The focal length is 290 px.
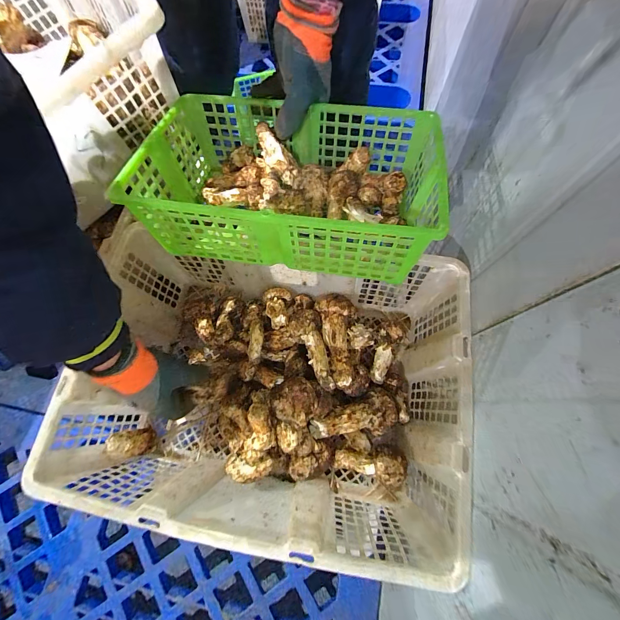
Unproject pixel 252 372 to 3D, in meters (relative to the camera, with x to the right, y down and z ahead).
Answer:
(-0.091, 0.099, 0.464)

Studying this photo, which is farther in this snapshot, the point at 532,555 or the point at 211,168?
the point at 211,168

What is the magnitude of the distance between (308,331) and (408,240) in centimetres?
20.6

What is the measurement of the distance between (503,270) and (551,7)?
28.1 cm

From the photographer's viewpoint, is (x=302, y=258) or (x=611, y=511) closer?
(x=611, y=511)

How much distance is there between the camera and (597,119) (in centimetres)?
22.2

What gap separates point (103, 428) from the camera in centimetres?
40.8

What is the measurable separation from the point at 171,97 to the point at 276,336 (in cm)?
36.3

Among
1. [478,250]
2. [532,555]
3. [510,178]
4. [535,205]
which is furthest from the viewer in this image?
[478,250]

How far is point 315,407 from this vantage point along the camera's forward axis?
0.396 metres

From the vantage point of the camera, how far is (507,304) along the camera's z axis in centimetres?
29.7

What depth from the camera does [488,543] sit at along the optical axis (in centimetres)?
25.6

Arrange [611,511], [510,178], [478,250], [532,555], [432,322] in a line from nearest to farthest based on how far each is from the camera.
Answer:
[611,511]
[532,555]
[510,178]
[478,250]
[432,322]

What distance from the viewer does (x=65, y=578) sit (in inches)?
21.78

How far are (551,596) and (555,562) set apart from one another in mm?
20

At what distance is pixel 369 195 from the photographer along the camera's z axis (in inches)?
15.43

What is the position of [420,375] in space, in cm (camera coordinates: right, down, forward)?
(16.5, 9.7, 43.4)

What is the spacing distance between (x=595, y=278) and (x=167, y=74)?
489mm

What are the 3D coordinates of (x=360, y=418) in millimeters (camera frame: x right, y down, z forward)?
(72, 156, 418)

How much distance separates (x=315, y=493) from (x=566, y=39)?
57.2 cm

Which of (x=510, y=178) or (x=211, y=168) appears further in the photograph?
(x=211, y=168)

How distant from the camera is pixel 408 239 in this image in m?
0.281

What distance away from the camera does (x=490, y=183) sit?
38.3 centimetres
